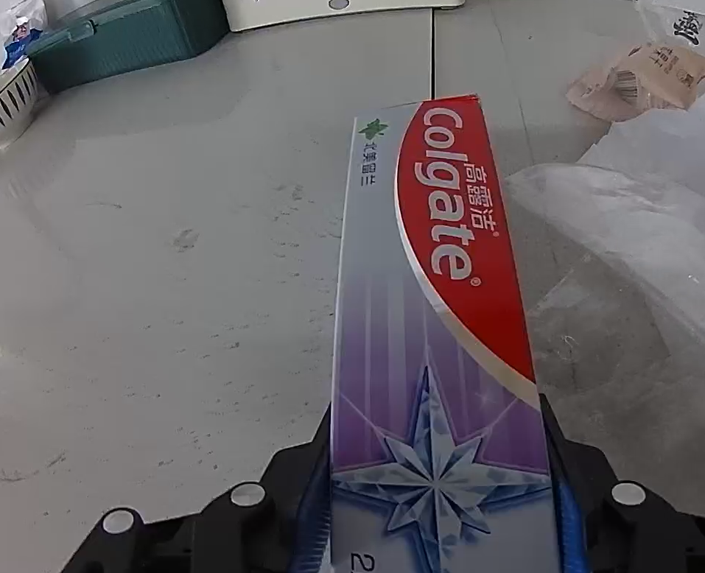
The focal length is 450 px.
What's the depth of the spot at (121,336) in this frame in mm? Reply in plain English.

It's roughly 196 mm from the lens.

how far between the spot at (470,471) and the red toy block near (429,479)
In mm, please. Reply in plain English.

I don't see a red toy block.

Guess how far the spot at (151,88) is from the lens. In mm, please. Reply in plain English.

It's 337 mm away.

